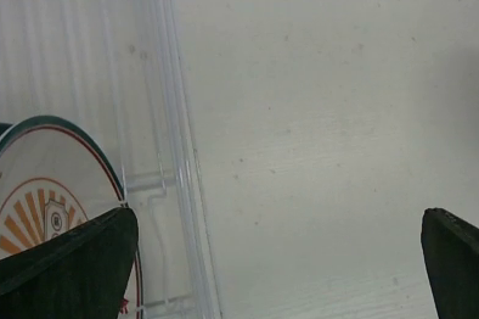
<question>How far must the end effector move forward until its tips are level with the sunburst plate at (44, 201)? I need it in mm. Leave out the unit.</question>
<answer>88</answer>
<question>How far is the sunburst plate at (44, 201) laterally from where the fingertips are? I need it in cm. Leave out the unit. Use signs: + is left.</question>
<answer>15.2</answer>
